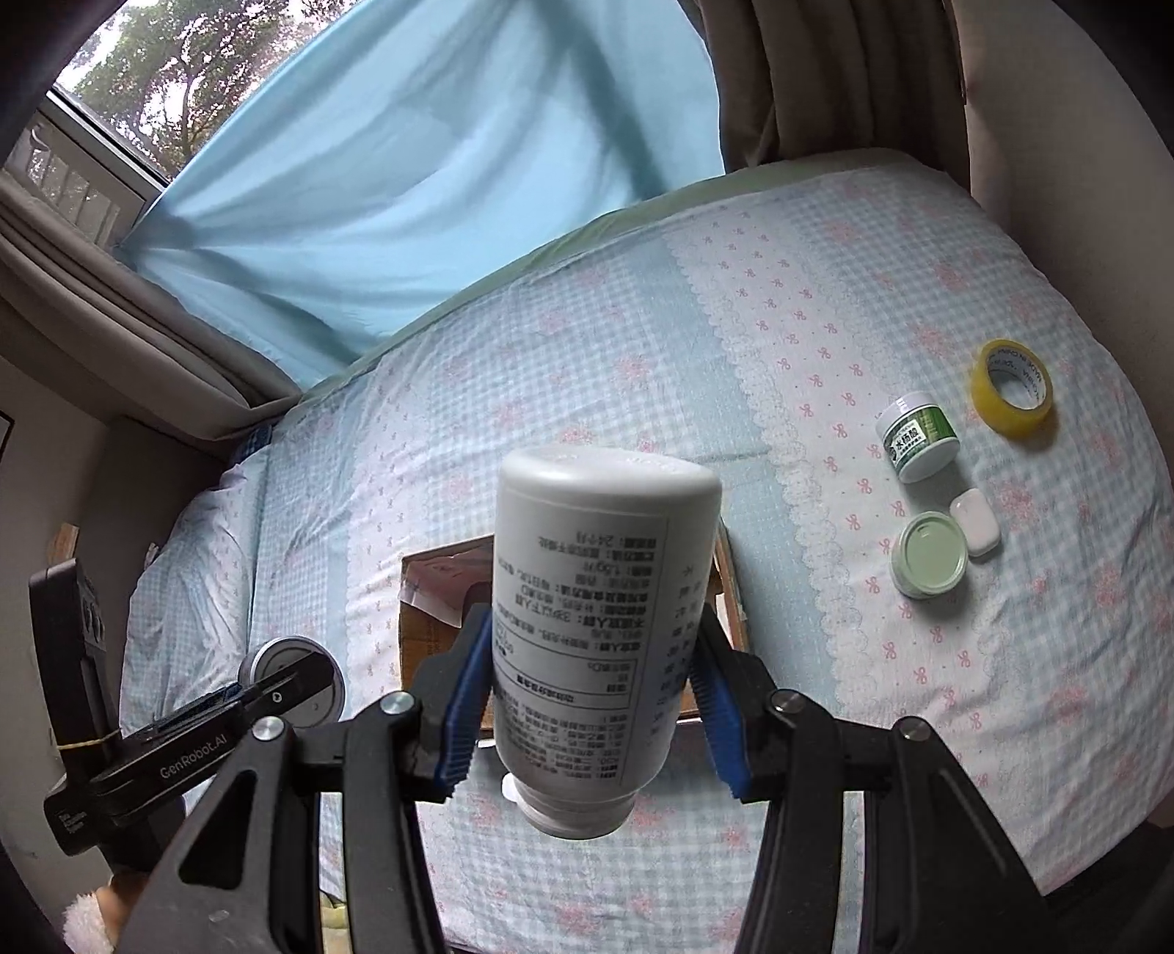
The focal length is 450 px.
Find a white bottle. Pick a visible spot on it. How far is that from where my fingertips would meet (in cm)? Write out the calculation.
Where the fingertips would meet: at (591, 627), depth ≈ 12.9 cm
White bottle: at (605, 538), depth ≈ 7.3 cm
Ahead = object depth − fingertip depth = 7.3 − 12.9 = -5.6 cm
Right of the fingertips ≈ 0.2 cm
Down from the fingertips ≈ -3.1 cm
Distance = √(ahead² + right² + down²) = √((-5.6)² + 0.2² + (-3.1)²) = 6.4 cm
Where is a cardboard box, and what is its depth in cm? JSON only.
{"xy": [446, 581], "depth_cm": 47.6}
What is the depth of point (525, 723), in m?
0.09
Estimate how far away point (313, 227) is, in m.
0.70
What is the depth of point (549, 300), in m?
0.62
